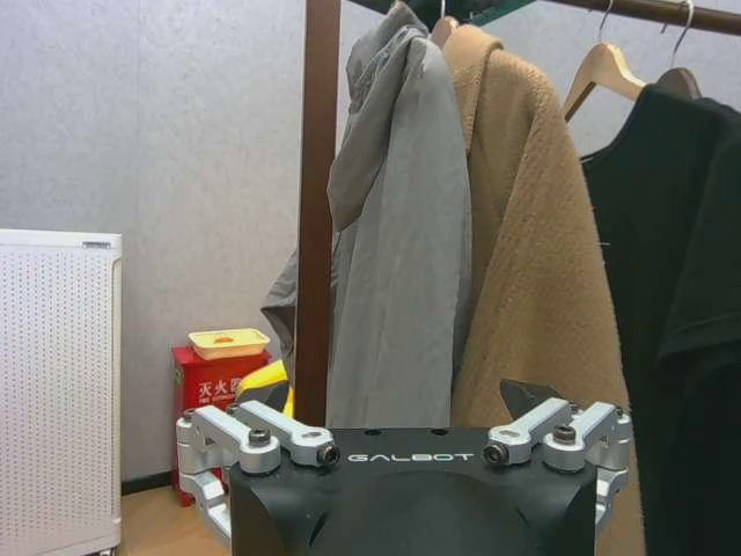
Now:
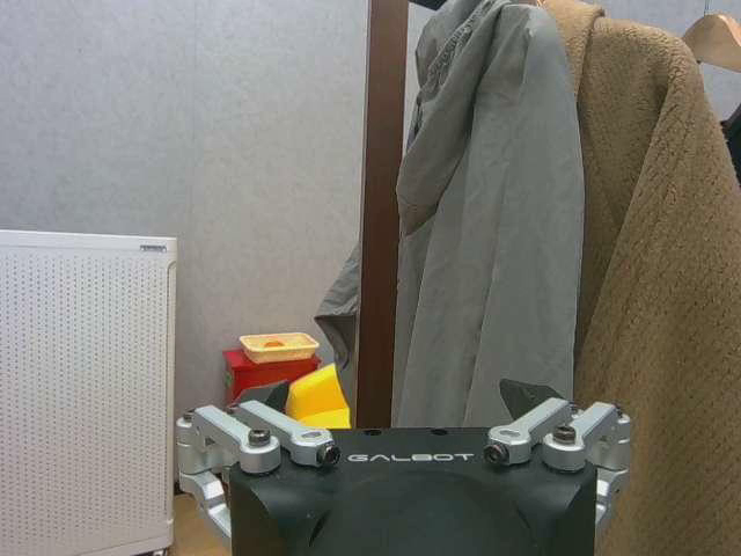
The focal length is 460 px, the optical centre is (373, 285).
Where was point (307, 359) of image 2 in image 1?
[257, 355]
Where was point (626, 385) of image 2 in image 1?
[502, 351]
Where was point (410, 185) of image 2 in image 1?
[339, 188]
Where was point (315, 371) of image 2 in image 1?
[266, 366]
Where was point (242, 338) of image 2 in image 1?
[191, 335]
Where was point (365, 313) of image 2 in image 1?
[303, 302]
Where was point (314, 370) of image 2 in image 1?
[265, 365]
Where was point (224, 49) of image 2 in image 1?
[169, 43]
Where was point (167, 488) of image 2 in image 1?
[114, 487]
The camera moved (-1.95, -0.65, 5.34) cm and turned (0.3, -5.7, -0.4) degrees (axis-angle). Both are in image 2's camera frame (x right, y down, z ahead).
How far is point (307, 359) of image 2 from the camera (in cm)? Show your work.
Same point in image 1: (257, 355)
Lens distortion: small
Corrected for the turn = (257, 355) rotated by (-0.3, 5.7, 0.4) degrees = (304, 355)
Shift in y = 355 - 359 = -4 px, too small to triangulate
Depth ≈ 181.3 cm
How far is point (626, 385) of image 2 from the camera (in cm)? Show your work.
Same point in image 1: (502, 351)
Lens distortion: small
Corrected for the turn = (502, 351) rotated by (-0.3, 5.7, 0.4) degrees = (553, 357)
Shift in x = 553 - 626 = -73 px
Pixels from centre = 553 - 373 = 180 px
Depth = (focal length · move right - pixels from centre · move ahead) / shift = (460 · (-1.95) - 180 · 5.34) / (-73) = (-897 - 961.2) / (-73) = -1858.2 / (-73) = 25.5 cm
